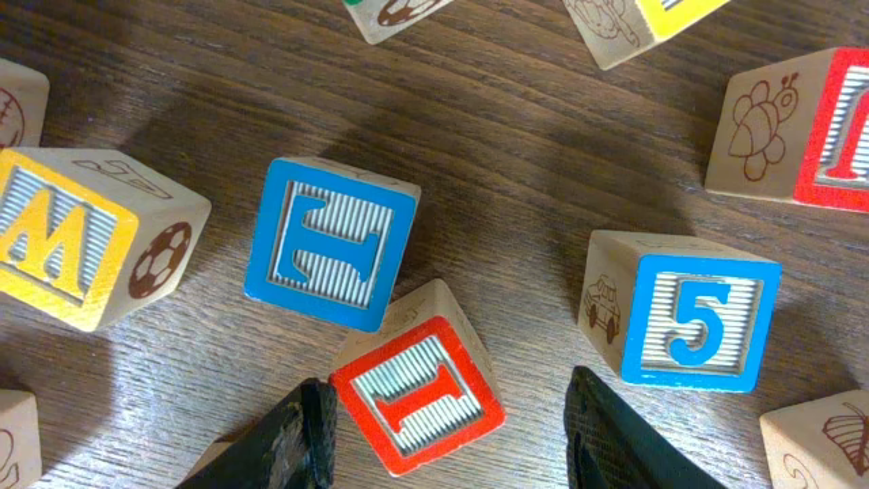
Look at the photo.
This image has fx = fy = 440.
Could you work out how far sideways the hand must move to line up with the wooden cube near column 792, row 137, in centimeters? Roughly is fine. 7 cm right
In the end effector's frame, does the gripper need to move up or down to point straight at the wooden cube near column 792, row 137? up
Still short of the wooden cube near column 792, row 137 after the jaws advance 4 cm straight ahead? nope
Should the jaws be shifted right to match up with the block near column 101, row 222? nope
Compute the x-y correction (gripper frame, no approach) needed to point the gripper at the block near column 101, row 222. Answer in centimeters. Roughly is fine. 7 cm left, 4 cm up
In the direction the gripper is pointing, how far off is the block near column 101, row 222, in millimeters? ~13 mm
